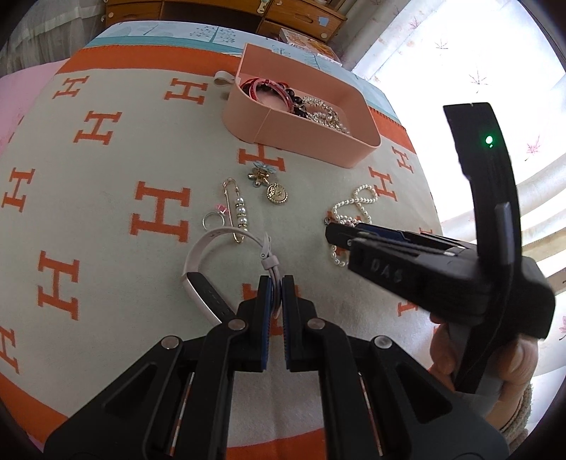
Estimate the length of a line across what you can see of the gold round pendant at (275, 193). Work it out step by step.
Actual span ≈ 2.3 cm
Endpoints: (271, 184), (281, 204)
Span in the image = √((281 - 271)² + (204 - 184)²) = 22 px
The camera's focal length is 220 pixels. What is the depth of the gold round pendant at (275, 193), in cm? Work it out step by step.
Depth = focal length × actual span / span in the image = 220 × 2.3 / 22 = 23.0 cm
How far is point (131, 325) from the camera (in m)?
0.123
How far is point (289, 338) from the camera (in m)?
0.073
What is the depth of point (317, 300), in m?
0.191
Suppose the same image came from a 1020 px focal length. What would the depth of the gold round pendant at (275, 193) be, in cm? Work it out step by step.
Depth = focal length × actual span / span in the image = 1020 × 2.3 / 22 = 106.6 cm
